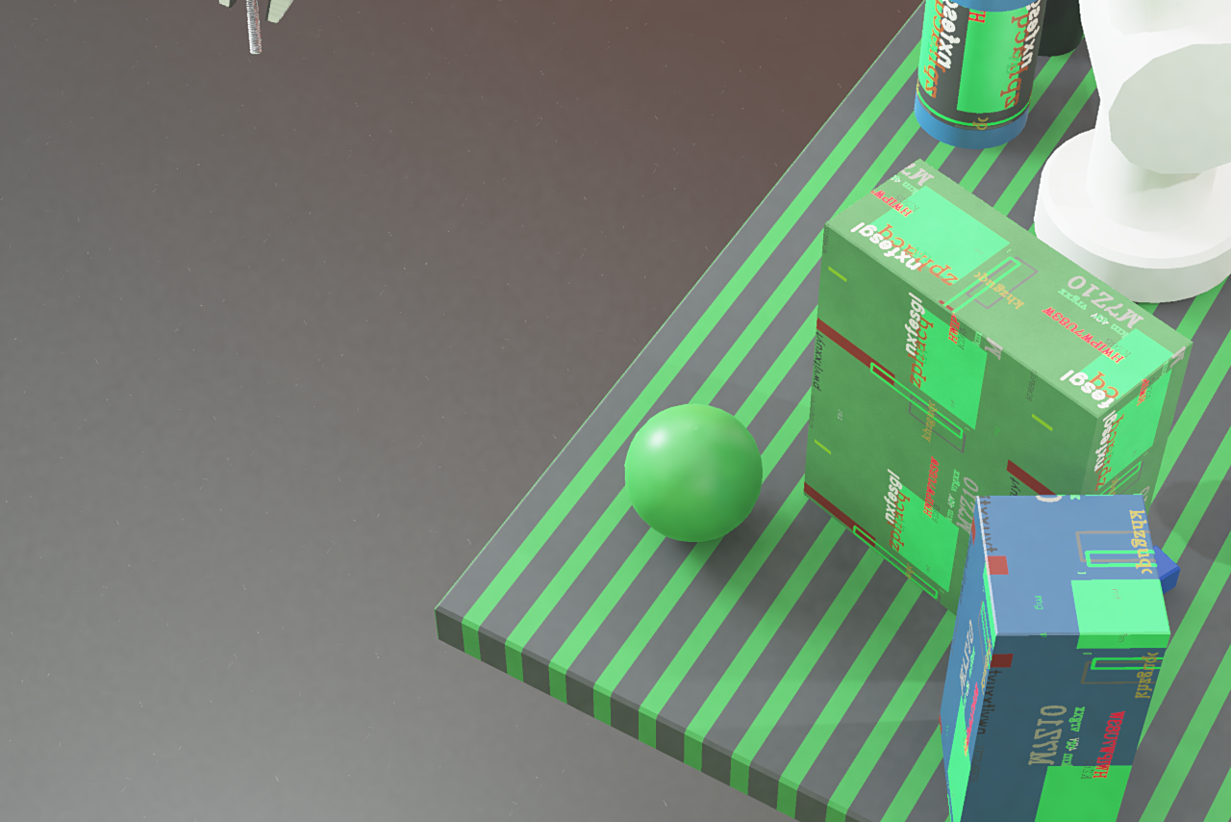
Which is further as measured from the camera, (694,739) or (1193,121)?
(1193,121)

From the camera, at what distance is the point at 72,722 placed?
86.28 inches

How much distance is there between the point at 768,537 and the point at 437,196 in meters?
1.560

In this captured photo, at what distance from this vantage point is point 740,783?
3.599ft

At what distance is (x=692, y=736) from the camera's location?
1.092 metres

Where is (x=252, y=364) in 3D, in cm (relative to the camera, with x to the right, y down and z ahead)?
(-40.0, -5.1, 249.7)

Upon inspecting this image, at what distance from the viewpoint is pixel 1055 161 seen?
1301 mm

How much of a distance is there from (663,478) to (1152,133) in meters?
0.321

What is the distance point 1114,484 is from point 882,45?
6.187 feet

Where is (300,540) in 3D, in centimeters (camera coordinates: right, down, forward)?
(-32.5, 13.3, 233.4)

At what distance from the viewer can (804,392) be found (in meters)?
1.234

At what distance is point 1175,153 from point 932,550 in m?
0.261

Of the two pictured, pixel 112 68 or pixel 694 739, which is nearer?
pixel 694 739

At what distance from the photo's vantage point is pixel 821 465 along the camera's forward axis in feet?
3.793

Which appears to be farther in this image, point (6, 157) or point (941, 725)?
point (6, 157)

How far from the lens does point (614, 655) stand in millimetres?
1122

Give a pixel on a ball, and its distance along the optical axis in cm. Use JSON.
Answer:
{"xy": [693, 473], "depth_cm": 111.7}

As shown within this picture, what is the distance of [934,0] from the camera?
130.4cm
